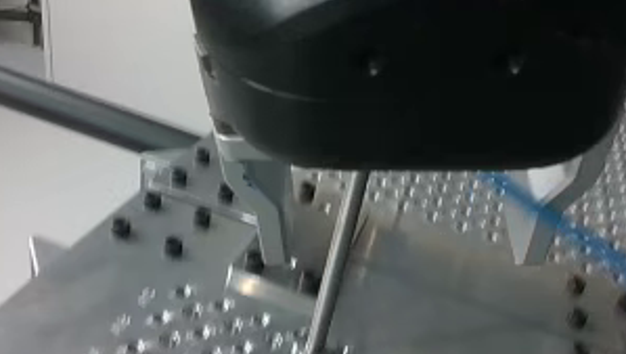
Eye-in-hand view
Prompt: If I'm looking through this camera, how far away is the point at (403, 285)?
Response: roughly 0.340 m

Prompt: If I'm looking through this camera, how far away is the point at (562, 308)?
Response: roughly 0.347 m

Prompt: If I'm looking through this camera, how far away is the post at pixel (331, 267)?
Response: roughly 0.255 m

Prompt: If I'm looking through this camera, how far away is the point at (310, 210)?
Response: roughly 0.379 m

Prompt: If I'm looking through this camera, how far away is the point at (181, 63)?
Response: roughly 1.759 m

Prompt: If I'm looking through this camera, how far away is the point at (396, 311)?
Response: roughly 0.323 m

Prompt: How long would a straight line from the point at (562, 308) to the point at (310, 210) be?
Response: roughly 0.154 m

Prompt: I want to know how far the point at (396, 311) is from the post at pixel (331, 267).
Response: roughly 0.083 m

